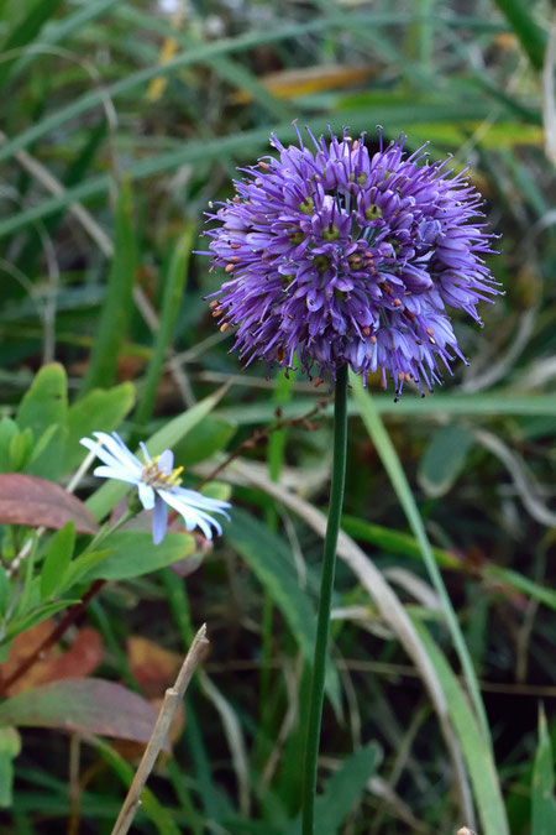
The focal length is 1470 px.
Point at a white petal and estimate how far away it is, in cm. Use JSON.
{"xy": [190, 513], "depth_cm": 20.8}
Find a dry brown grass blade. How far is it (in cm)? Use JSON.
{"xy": [383, 608], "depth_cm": 28.4}
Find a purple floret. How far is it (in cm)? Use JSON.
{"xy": [351, 260], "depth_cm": 20.4}
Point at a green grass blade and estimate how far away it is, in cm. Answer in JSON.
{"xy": [423, 541], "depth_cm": 27.4}
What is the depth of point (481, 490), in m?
0.41
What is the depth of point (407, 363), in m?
0.21
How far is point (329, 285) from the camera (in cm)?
20.3
